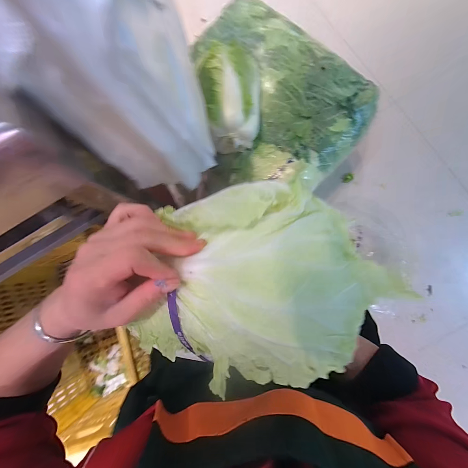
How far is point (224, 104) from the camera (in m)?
0.51
